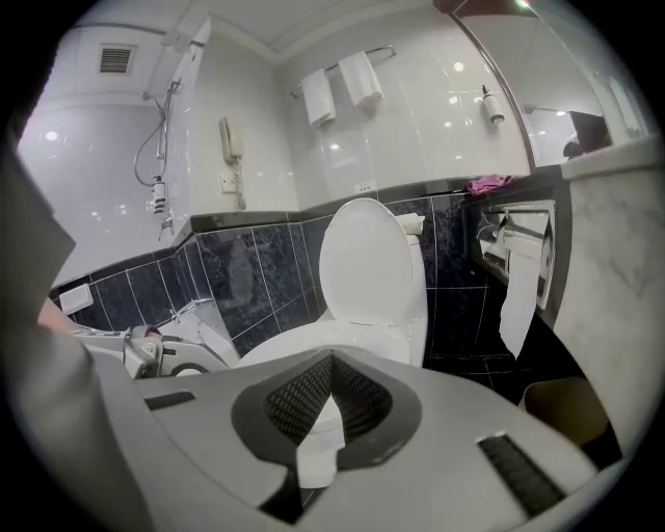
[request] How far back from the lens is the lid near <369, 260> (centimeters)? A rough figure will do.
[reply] Roughly 53 cm
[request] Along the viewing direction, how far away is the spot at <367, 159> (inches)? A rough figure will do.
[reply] Roughly 24 in
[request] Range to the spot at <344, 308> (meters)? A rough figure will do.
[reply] Roughly 0.58 m
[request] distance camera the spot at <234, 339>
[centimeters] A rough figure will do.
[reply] Roughly 52 cm
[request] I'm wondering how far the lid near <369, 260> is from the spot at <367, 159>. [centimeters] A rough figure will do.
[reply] Roughly 48 cm
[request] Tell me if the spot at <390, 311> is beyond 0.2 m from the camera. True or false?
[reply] True
